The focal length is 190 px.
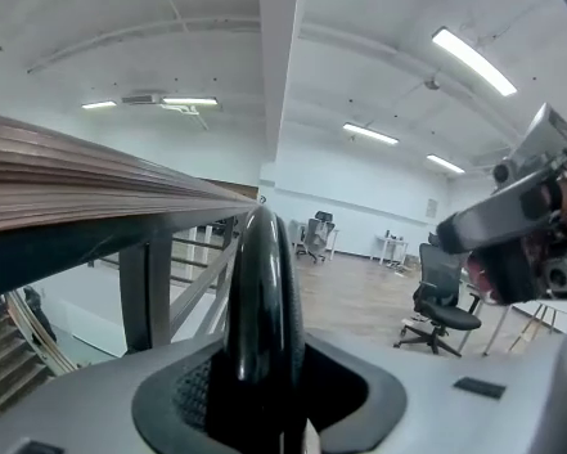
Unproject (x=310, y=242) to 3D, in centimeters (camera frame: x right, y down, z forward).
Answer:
(56.4, 31.8, 399.1)

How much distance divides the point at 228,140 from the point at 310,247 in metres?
3.456

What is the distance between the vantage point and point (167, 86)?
10.998 feet

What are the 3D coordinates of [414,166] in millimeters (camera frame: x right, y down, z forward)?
(4028, -1883, 5303)

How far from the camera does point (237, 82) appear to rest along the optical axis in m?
3.340

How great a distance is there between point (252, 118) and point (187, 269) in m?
4.397

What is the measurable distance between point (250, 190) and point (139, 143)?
351.8 centimetres

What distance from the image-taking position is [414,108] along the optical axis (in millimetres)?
3247

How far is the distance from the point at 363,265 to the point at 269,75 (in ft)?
15.588

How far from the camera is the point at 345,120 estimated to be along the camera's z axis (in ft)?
14.272

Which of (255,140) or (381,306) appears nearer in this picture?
(381,306)

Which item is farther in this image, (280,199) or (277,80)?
(280,199)

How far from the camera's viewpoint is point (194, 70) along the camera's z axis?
289.5cm

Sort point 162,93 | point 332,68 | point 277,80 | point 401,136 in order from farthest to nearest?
point 401,136
point 162,93
point 332,68
point 277,80

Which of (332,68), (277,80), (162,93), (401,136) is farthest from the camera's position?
(401,136)

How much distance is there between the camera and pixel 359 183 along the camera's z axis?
5.277 m

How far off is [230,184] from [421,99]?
4.634 m

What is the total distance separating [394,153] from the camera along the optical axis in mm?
5209

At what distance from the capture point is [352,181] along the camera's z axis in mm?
5257

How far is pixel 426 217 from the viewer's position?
18.149ft

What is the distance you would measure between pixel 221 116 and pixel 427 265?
5409 millimetres

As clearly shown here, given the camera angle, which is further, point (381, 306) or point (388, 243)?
point (388, 243)

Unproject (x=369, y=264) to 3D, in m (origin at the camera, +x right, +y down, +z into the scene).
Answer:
(2.408, 1.012, 5.120)
